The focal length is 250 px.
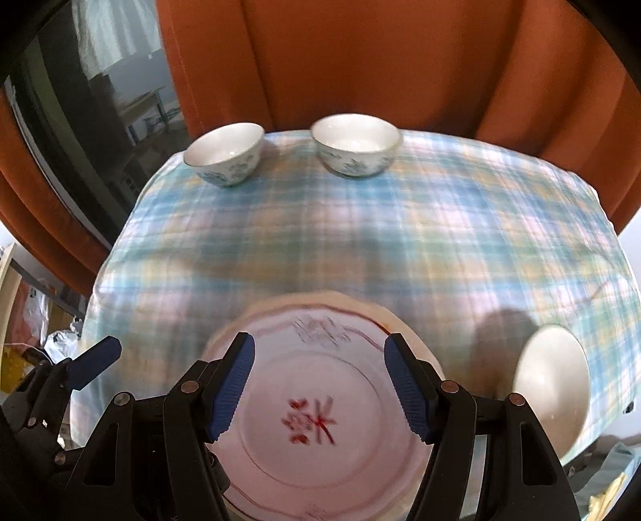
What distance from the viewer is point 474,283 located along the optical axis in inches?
9.52

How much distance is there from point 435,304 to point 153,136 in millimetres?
2422

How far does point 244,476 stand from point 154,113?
2.62 meters

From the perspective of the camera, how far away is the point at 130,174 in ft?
3.42

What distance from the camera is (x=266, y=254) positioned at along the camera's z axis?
0.27 metres

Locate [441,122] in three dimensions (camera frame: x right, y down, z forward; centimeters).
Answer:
(24.8, -30.7, 38.4)

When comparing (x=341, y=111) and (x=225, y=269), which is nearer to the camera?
(x=225, y=269)

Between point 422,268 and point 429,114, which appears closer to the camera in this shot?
point 422,268

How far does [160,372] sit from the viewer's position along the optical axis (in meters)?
0.21

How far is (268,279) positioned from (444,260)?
7.85 inches

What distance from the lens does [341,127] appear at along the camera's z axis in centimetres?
32.1

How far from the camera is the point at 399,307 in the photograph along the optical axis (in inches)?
9.19

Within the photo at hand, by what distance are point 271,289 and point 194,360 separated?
108mm

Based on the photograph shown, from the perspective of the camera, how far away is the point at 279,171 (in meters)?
0.35

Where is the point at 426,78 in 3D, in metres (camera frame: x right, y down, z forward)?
(0.192, -0.350, 0.305)

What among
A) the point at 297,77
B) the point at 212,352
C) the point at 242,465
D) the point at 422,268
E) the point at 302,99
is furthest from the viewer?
the point at 302,99

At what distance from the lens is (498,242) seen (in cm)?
27.0
